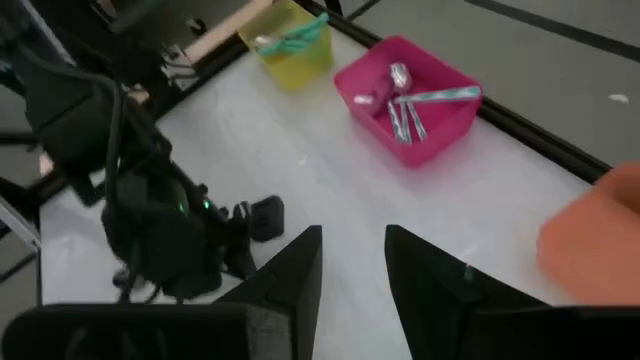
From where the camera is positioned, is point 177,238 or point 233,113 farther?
point 233,113

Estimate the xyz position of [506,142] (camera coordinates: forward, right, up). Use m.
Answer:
(0.418, 0.241, 0.052)

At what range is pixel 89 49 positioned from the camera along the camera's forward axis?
514 mm

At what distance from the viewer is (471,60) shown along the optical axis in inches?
63.01

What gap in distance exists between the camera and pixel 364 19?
2.053 meters

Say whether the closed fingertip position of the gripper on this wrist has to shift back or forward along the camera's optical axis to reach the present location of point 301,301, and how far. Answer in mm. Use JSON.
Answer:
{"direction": "back", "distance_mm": 46}

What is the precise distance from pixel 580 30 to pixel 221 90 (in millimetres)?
1702

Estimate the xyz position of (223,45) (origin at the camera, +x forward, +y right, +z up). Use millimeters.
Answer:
(743, -226, 316)

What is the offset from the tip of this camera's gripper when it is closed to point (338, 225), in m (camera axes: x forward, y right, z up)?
(0.329, 0.013, -0.040)

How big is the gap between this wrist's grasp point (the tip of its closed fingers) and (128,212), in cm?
19.6

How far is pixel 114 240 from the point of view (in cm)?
23.7

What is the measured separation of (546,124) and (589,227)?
1200 mm

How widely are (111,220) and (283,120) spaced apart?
1.252 ft

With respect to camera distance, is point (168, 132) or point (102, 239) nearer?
point (102, 239)

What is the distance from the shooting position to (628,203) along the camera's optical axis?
32.2cm

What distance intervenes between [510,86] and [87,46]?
1.566 m

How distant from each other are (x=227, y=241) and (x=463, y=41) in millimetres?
1770

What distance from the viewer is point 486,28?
167.5 cm

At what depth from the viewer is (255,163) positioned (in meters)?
0.547

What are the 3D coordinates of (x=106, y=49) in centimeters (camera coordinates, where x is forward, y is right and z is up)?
(53.5, -36.0, 22.2)

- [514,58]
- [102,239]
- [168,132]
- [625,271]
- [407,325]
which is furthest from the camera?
[514,58]

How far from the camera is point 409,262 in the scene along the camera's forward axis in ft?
0.273

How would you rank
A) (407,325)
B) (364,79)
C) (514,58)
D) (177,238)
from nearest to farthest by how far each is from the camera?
1. (407,325)
2. (177,238)
3. (364,79)
4. (514,58)

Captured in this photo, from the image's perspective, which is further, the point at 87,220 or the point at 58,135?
the point at 87,220

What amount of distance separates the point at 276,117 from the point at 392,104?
0.720ft

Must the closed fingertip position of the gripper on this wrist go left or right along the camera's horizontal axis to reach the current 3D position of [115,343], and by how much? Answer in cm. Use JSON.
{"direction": "left", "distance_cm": 3.4}

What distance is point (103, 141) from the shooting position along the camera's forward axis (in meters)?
0.266
